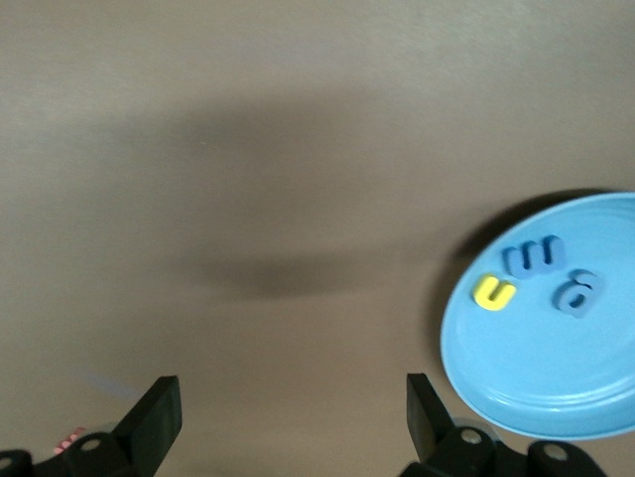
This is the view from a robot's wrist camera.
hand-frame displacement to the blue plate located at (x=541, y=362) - 18.4 cm to the right, 5.0 cm down and 12.5 cm forward
